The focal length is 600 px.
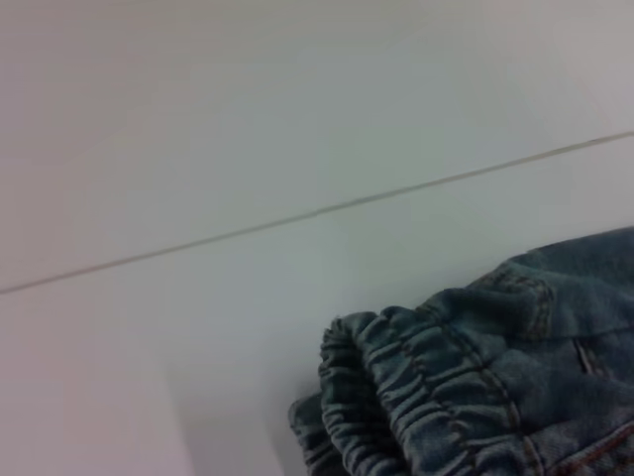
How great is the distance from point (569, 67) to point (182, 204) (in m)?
0.326

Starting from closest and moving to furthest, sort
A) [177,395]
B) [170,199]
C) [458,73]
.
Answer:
[177,395]
[170,199]
[458,73]

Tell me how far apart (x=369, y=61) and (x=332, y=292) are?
240mm

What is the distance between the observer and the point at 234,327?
0.301 m

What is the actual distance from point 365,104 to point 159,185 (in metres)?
0.161

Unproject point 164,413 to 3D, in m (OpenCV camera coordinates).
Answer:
(-0.067, 0.080, 0.281)

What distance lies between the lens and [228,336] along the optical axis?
0.298 metres

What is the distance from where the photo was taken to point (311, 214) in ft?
1.161

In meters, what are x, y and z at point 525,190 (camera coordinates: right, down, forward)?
(0.131, -0.030, 0.369)

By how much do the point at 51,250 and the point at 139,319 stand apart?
0.068 metres

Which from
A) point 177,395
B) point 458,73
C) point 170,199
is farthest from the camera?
point 458,73

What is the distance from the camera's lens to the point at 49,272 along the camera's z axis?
32.0 cm

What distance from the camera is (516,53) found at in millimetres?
496

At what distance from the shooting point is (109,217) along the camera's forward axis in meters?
0.348

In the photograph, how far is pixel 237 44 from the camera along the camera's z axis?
49.8 centimetres

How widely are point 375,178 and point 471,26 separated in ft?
0.779

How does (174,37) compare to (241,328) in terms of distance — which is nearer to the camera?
(241,328)

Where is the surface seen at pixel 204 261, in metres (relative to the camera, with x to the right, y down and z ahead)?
(-0.058, 0.011, 0.329)

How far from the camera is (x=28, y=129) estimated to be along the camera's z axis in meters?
0.407

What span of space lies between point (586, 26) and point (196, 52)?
341mm

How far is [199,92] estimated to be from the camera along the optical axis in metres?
0.444

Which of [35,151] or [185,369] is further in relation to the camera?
[35,151]
